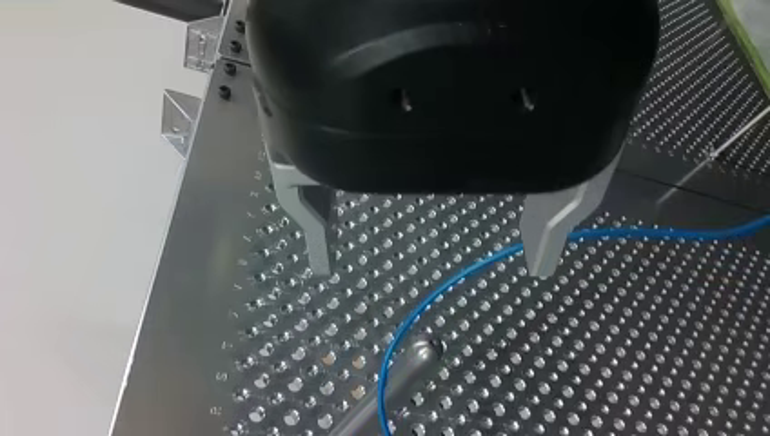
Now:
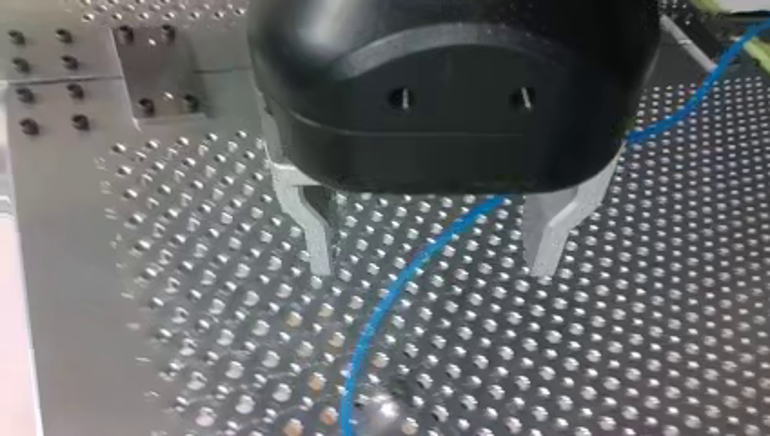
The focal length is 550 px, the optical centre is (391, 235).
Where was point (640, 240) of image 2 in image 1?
[688, 377]
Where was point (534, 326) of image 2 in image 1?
[560, 406]
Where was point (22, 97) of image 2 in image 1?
[228, 69]
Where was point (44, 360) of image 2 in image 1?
[171, 261]
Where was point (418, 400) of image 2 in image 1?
[435, 419]
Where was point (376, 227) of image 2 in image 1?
[454, 269]
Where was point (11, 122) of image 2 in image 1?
[213, 85]
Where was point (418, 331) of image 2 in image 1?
[457, 365]
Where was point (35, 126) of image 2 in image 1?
[229, 93]
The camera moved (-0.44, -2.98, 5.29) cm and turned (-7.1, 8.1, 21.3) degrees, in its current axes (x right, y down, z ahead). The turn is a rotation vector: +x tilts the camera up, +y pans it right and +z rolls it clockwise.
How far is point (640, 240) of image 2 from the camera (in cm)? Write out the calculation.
In image 1: (688, 377)
Lens distortion: small
With the camera's turn undone = (688, 377) rotated by (7.1, -8.1, -21.3) degrees = (609, 207)
Shift in y = 207 - 240 = -33 px
Pixels from centre = 207 - 235 = -28 px
Depth = (focal length * move down - pixels from centre * move ahead) / shift = (550 * (-2.98) - (-28) * 5.29) / (-33) = (-1639 - (-148.12)) / (-33) = -1490.88 / (-33) = 45.2 cm
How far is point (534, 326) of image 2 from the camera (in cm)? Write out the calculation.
In image 1: (560, 406)
Lens distortion: small
With the camera's turn undone = (560, 406) rotated by (7.1, -8.1, -21.3) degrees = (511, 276)
Shift in y = 276 - 326 = -50 px
Pixels from centre = 276 - 235 = 41 px
Depth = (focal length * move down - pixels from centre * move ahead) / shift = (550 * (-2.98) - 41 * 5.29) / (-50) = (-1639 - 216.89) / (-50) = -1855.89 / (-50) = 37.1 cm
